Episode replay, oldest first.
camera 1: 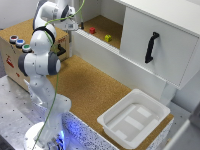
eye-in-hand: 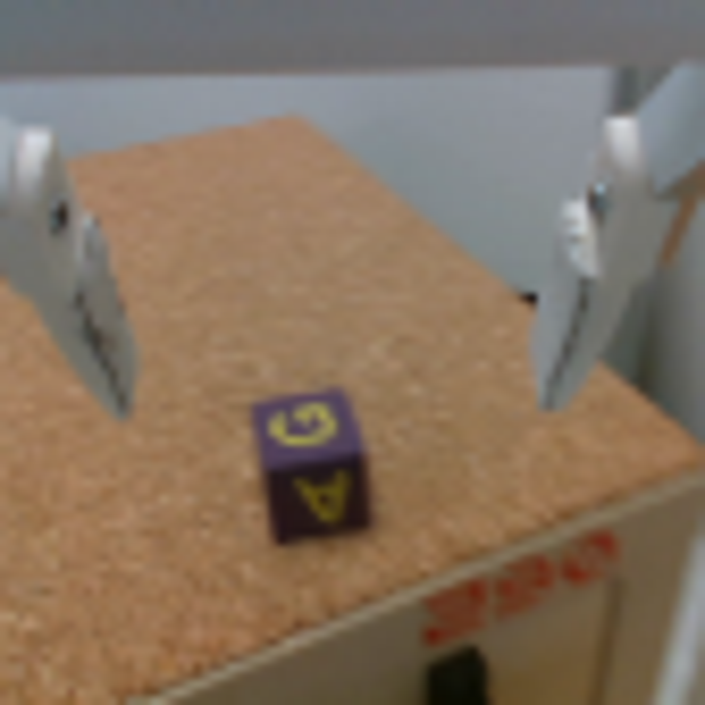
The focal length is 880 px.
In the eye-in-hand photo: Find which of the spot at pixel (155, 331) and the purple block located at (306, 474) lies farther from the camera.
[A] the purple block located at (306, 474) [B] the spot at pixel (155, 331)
B
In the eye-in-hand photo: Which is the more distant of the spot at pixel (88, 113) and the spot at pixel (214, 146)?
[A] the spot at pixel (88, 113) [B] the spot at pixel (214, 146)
A
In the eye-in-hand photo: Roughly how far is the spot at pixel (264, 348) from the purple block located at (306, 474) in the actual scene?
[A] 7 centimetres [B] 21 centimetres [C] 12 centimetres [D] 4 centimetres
C
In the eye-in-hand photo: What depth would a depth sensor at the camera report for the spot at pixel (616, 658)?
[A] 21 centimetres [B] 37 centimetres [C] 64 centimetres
B
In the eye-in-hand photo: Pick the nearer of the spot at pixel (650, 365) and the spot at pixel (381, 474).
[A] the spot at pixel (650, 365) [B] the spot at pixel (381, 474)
B
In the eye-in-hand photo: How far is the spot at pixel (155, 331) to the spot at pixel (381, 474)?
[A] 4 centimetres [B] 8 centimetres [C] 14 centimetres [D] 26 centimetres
C
